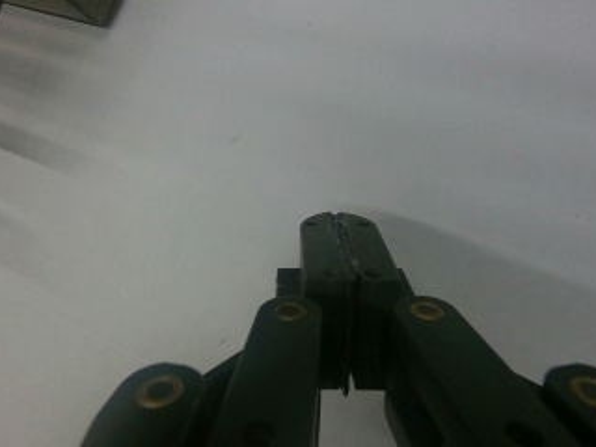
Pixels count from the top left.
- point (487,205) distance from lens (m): 0.110
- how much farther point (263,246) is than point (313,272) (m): 0.047
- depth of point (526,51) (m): 0.116
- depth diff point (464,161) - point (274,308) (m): 0.041
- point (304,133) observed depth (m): 0.130
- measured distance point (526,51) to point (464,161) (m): 0.037
